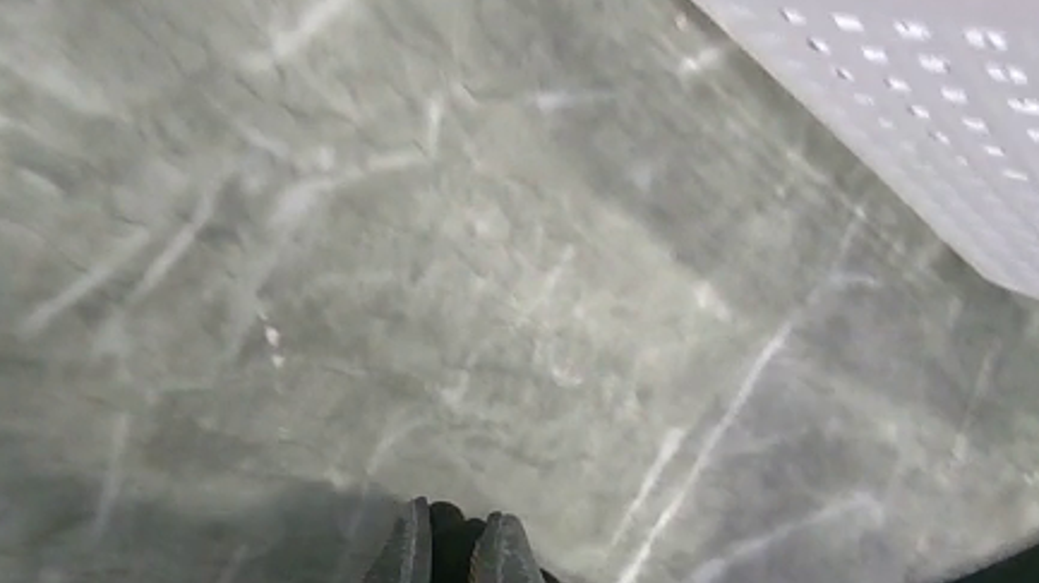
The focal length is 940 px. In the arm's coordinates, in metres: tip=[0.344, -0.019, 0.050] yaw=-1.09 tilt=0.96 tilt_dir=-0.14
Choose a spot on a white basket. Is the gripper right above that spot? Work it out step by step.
White basket: at (980, 5)
Where the gripper would land: (348, 490)
Offset right in the picture ≈ 0.063 m
Offset up in the picture ≈ 0.082 m
Picture right, in the arm's axes = (cos(yaw), sin(yaw)) = (cos(-1.09), sin(-1.09)) = (0.462, -0.887)
Picture up, in the arm's axes = (-sin(yaw), cos(yaw)) = (0.887, 0.462)
Move = offset right × picture right + offset up × picture up = 0.063 × (0.462, -0.887) + 0.082 × (0.887, 0.462) = (0.102, -0.018) m
Target = tip + move = (0.344, -0.019) + (0.102, -0.018) = (0.446, -0.037) m
Distance to move = √(0.102² + (-0.018)²) = 0.104 m
Lined up (within 0.02 m)? 0.104 ≥ 0.02, so no
